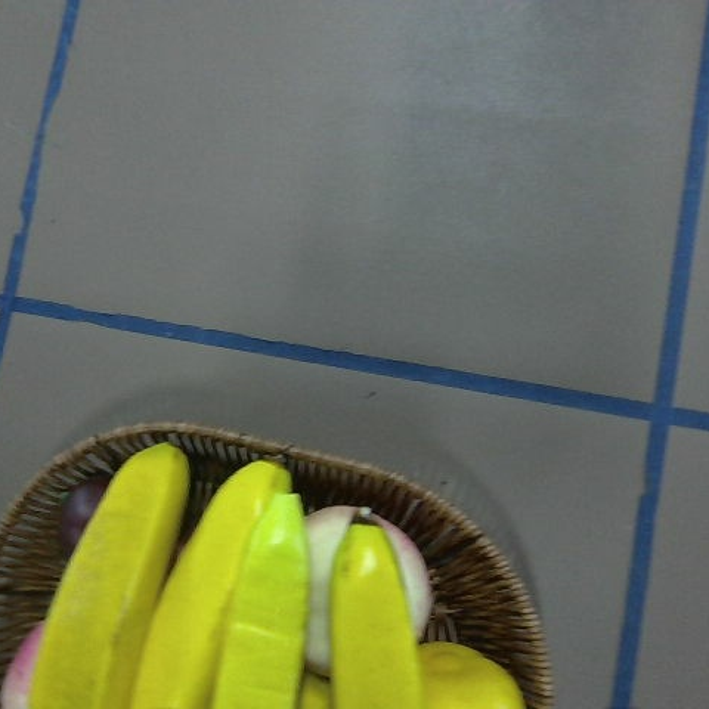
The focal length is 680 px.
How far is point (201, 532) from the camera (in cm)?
33.0
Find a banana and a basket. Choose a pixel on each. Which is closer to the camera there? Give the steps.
Banana: pixel (110, 584), depth ≈ 30.4 cm
Basket: pixel (485, 612), depth ≈ 35.7 cm
Comparison: 30.4 < 35.7
Closer: banana
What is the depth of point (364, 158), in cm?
41.6
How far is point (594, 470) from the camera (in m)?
0.378
